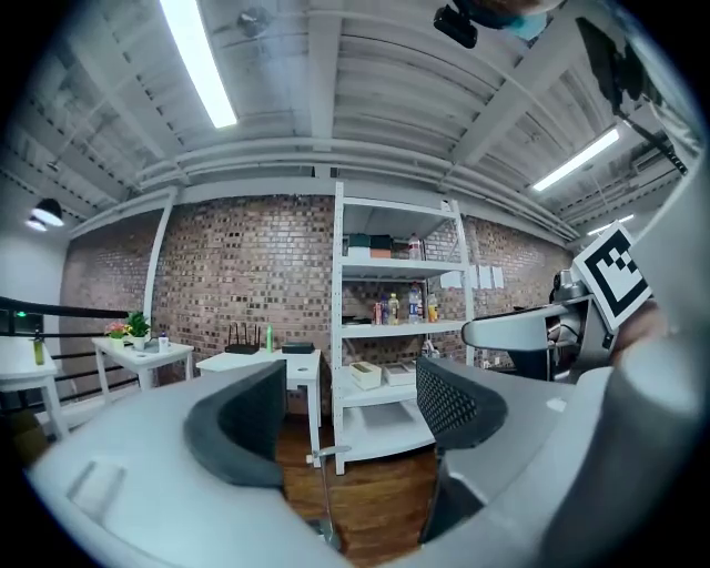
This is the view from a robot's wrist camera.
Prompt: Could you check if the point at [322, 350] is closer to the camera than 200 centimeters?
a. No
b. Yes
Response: b. Yes

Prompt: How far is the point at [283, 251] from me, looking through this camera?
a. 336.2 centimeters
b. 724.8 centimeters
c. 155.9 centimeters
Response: c. 155.9 centimeters

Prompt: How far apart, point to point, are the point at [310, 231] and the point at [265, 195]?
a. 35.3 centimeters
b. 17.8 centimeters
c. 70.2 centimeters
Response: c. 70.2 centimeters

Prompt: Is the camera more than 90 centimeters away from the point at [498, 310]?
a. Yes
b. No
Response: a. Yes

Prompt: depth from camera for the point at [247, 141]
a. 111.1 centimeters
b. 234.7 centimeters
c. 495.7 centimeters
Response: a. 111.1 centimeters

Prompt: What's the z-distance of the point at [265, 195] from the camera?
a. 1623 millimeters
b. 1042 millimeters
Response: a. 1623 millimeters

